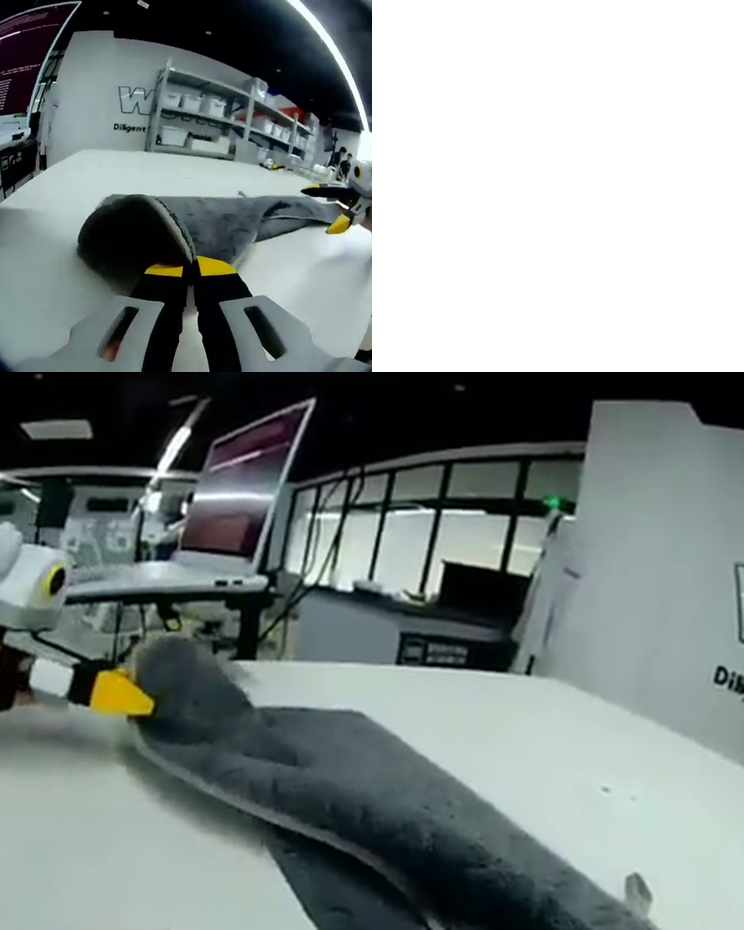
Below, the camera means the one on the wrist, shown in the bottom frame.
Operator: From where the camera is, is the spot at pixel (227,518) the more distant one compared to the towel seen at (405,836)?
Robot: Yes.
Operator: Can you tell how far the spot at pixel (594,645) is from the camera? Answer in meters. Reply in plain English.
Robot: That's 2.54 metres.
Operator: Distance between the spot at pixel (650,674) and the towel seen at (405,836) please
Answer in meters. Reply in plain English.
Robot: That's roughly 2.64 metres.
